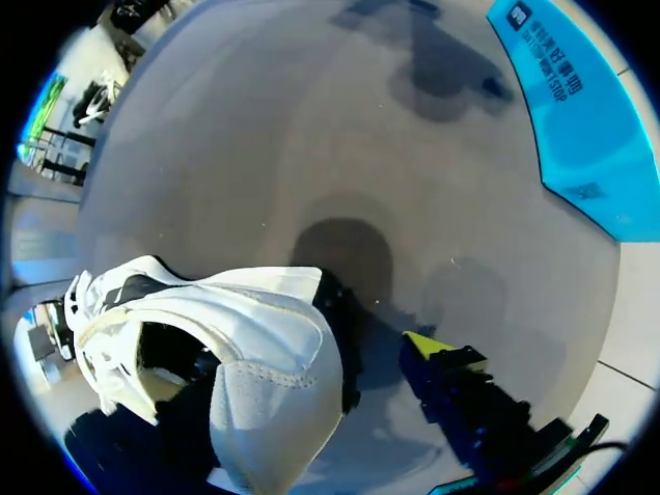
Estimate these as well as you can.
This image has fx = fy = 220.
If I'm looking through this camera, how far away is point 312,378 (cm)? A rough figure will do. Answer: 6 cm or so.
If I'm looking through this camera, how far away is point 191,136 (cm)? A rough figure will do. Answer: 15 cm or so.
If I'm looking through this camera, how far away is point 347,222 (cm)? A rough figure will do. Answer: 14 cm or so.
